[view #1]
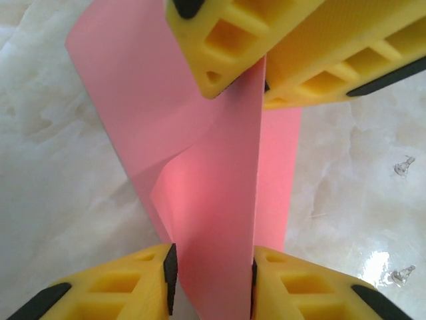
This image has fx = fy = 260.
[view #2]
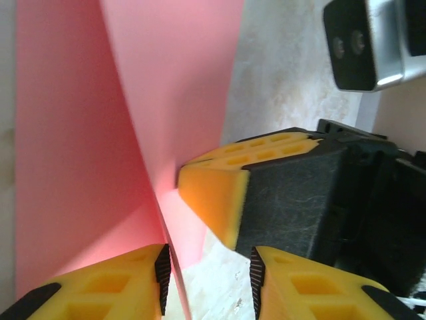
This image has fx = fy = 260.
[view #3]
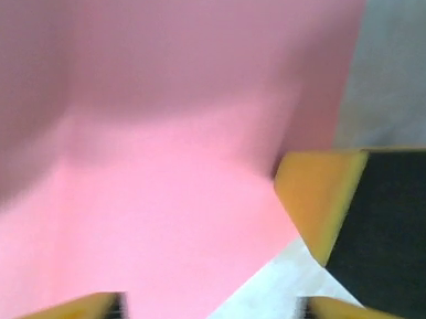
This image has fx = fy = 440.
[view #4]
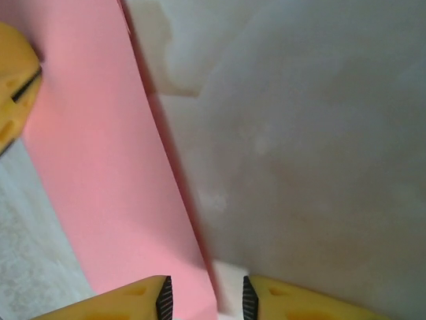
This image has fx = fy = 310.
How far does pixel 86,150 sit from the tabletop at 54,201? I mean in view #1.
~2.7 cm.
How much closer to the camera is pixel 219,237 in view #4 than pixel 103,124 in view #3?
3.7 cm.
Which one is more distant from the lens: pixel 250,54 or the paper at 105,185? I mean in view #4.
The paper at 105,185.
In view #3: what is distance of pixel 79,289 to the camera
~14.1 cm.
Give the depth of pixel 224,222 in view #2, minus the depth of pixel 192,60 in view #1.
4.2 cm.
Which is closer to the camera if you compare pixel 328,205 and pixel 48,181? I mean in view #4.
Pixel 328,205.
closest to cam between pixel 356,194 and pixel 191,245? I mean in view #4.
Pixel 356,194.
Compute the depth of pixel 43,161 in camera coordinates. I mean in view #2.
~7.8 cm.
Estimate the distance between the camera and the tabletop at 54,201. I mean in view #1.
~11.9 cm.
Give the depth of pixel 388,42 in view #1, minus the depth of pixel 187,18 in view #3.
-7.0 cm.
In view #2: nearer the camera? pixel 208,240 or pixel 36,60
Pixel 36,60.
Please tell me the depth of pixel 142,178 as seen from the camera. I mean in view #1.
~12.5 cm.
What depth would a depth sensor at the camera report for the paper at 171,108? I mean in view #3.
~13.7 cm.
